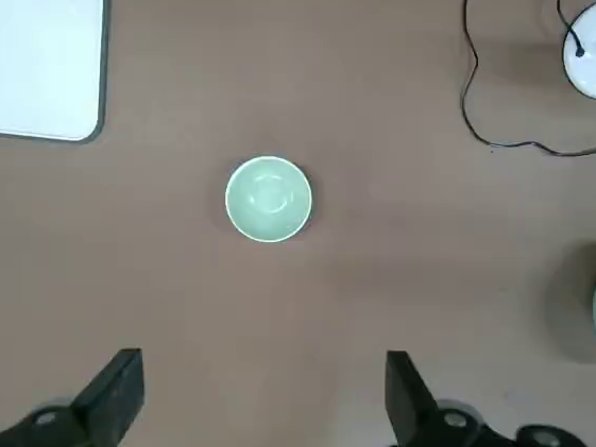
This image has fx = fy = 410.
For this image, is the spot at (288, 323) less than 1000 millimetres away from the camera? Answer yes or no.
Yes.
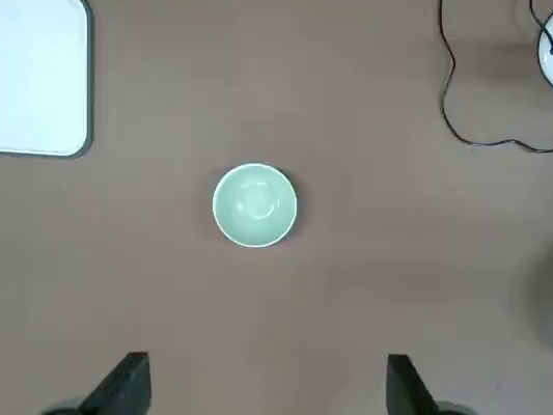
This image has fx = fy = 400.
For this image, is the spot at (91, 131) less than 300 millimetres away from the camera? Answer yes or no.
No.
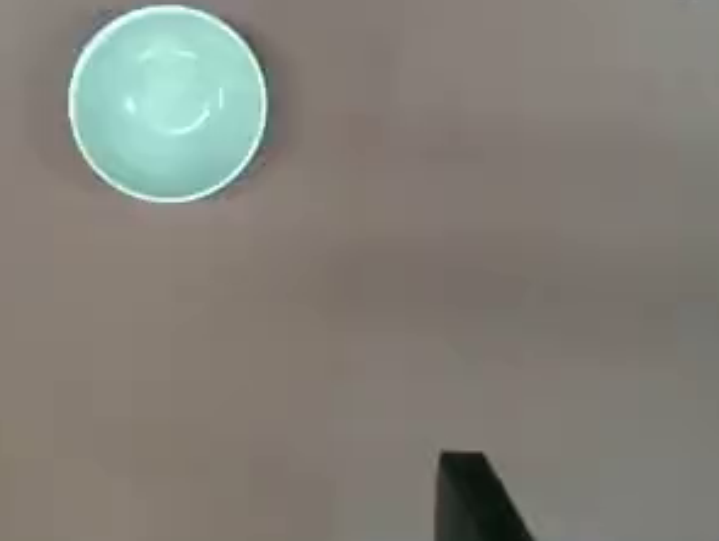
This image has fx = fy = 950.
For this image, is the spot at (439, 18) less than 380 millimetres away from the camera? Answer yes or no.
No.
